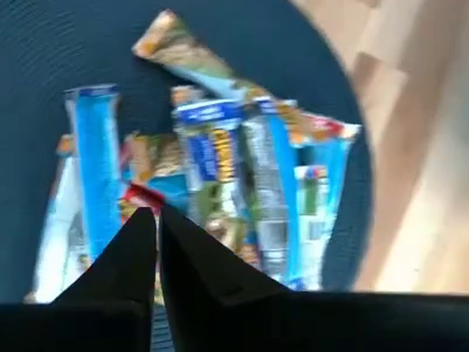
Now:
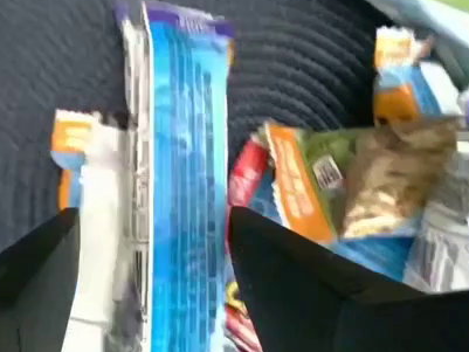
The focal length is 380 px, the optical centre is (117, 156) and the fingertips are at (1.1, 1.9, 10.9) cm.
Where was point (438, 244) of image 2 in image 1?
[189, 175]
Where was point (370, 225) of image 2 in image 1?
[165, 170]
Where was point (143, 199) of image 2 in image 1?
[76, 168]
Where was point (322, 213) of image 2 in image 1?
[147, 167]
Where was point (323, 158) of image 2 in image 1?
[152, 147]
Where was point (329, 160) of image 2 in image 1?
[154, 148]
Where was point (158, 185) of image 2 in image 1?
[80, 161]
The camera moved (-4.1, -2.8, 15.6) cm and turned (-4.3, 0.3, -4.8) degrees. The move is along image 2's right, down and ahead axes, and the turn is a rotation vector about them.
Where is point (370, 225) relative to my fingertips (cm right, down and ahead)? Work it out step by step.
Match in image 1: (165, 170)
Lens distortion: small
Corrected for the turn = (165, 170) rotated by (4.3, -0.3, 4.8) degrees = (163, 145)
Disparity in x = 163 − 370 = -207 px
Pixels from centre = 163 − 117 = 46 px
Depth = (focal length × move right − pixels from centre × move ahead) / disparity = (380 × (-4.1) − 46 × 15.6) / (-207) = (-1558 − 717.6) / (-207) = -2275.6 / (-207) = 11.0 cm
Right of the camera = (x − centre x) × depth / focal length = (370 − 117) × 11.0 / 380 = 7.3 cm
Down from the camera = (y − centre y) × depth / focal length = (225 − 156) × 11.0 / 380 = 2.0 cm
From the fingertips = (right, down, depth) − fingertips = (7.3, 2.0, 11.0) − (1.1, 1.9, 10.9) = (6.2, 0.1, 0.1) cm
Between the fingers? no
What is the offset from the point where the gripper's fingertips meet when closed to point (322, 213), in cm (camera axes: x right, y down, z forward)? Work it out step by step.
Match in image 1: (147, 167)
Lens distortion: small
Corrected for the turn = (147, 167) rotated by (4.3, -0.3, 4.8) degrees = (145, 141)
Disparity in x = 145 − 322 = -177 px
Pixels from centre = 145 − 117 = 28 px
Depth = (focal length × move right − pixels from centre × move ahead) / disparity = (380 × (-4.1) − 28 × 15.6) / (-177) = (-1558 − 436.8) / (-177) = -1994.8 / (-177) = 11.3 cm
Right of the camera = (x − centre x) × depth / focal length = (322 − 117) × 11.3 / 380 = 6.1 cm
Down from the camera = (y − centre y) × depth / focal length = (213 − 156) × 11.3 / 380 = 1.7 cm
From the fingertips = (right, down, depth) − fingertips = (6.1, 1.7, 11.3) − (1.1, 1.9, 10.9) = (5.0, -0.2, 0.4) cm
Between the fingers? no
